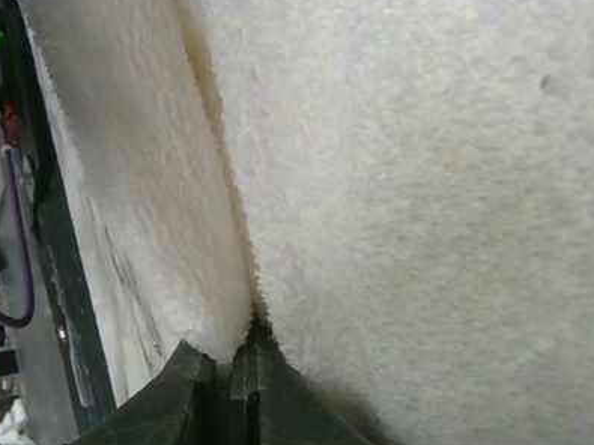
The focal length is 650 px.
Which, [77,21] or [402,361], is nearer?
[402,361]

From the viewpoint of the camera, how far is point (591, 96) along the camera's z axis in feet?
0.22

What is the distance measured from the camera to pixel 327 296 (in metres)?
0.11

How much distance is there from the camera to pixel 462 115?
0.08 m

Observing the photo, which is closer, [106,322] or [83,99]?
[83,99]

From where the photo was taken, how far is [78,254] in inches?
13.89

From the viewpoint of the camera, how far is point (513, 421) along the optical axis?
80 millimetres

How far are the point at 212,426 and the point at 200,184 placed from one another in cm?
5.9

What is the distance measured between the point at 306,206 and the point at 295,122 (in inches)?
0.57

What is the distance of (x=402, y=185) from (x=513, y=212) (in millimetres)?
18

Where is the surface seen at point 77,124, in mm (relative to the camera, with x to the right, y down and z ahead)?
(-46, -21, 135)

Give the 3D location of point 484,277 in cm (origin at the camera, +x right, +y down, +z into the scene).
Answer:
(2.3, 0.7, 8.0)

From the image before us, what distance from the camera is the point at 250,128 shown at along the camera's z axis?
0.409ft

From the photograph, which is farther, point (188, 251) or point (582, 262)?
point (188, 251)

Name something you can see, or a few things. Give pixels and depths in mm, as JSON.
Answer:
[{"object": "cream-white towel", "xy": [557, 140], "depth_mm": 70}]

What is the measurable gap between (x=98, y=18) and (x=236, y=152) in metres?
0.04

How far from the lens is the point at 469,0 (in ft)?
0.26

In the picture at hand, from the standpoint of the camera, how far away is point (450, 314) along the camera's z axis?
0.282 ft
